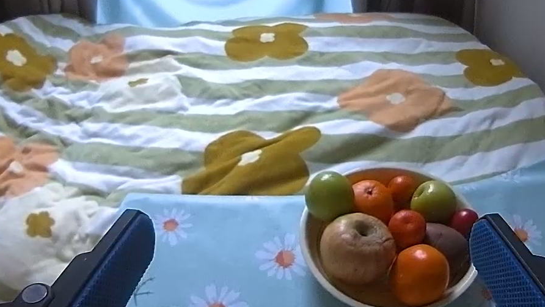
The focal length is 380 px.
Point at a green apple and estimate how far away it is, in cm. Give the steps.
Pixel: (328, 191)
Opposite edges: (306, 204), (351, 186)
Size in the image = √((351 − 306)² + (204 − 186)²) = 48 px
Physical size ≈ 5.0 cm
Distance = focal length × physical size ÷ size in the image = 380 × 5.0 ÷ 48 = 39.6 cm
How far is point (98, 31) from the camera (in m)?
1.237
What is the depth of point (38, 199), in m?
0.615
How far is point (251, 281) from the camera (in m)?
0.362
